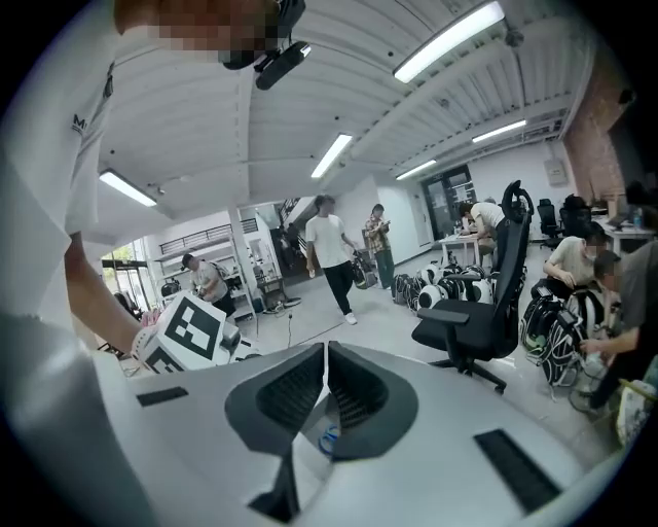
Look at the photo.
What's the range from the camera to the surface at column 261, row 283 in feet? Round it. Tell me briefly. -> It's about 11ft away.
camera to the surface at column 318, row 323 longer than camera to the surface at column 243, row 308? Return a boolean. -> False
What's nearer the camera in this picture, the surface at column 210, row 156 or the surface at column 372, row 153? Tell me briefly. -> Going with the surface at column 210, row 156.
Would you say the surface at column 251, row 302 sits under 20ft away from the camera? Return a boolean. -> True
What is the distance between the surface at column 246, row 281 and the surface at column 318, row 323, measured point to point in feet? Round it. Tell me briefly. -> About 7ft apart.
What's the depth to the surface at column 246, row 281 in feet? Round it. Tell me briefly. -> That's 10ft.
